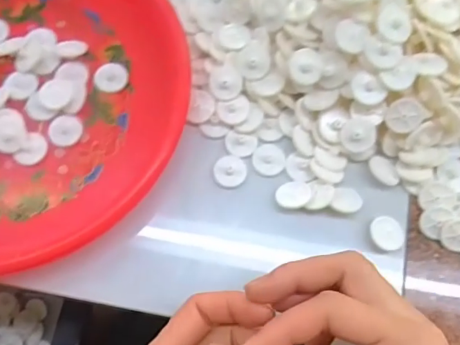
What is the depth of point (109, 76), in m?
0.312
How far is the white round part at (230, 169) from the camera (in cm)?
30.1
